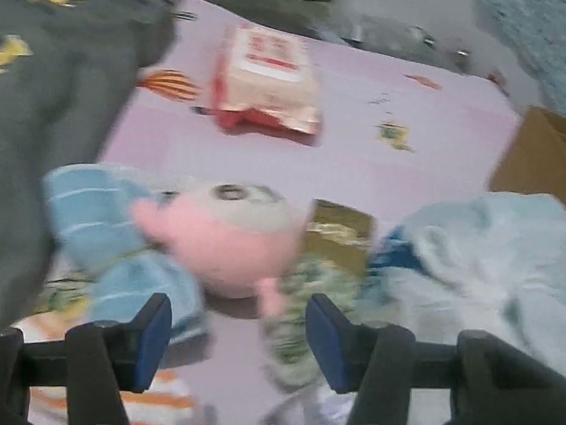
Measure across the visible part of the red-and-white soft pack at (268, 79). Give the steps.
Real size ≈ 10.9 cm
Edge pixels: (216, 72), (319, 86)
Size in the image = √((319 - 216)² + (86 - 72)²) = 104 px
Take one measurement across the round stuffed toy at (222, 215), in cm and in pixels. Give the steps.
Real size ≈ 6.6 cm
Edge pixels: (197, 278), (237, 182)
Size in the image = √((237 - 197)² + (278 - 182)²) = 104 px
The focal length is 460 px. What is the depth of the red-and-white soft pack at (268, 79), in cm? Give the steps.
Depth = focal length · real size / size in the image = 460 · 10.9 / 104 = 48.2 cm
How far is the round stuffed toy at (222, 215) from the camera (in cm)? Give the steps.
Depth = focal length · real size / size in the image = 460 · 6.6 / 104 = 29.2 cm
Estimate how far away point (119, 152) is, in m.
0.392
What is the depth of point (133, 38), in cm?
46.9
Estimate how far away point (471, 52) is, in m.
1.808
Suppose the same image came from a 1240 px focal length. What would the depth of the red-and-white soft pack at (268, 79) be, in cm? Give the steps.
Depth = focal length · real size / size in the image = 1240 · 10.9 / 104 = 130.0 cm
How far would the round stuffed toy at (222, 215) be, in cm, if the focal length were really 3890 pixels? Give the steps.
Depth = focal length · real size / size in the image = 3890 · 6.6 / 104 = 246.9 cm
